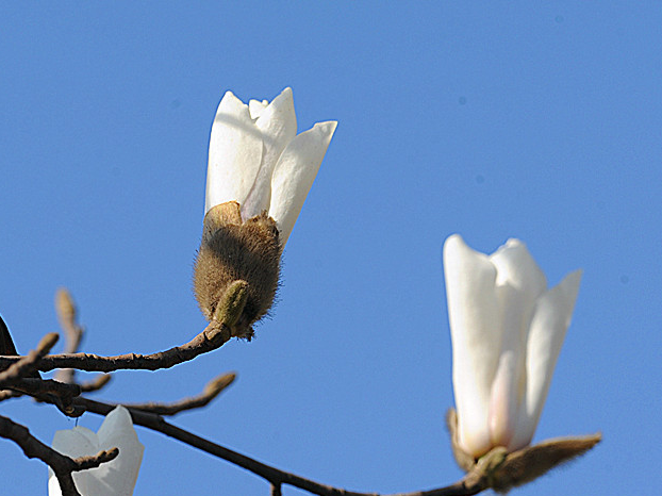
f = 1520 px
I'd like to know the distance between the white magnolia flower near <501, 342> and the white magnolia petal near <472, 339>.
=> 0.8 cm
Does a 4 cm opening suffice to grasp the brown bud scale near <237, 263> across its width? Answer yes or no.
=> Yes
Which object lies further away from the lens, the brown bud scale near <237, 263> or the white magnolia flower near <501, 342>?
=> The brown bud scale
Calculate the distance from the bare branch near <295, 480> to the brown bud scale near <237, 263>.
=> 6.6 cm
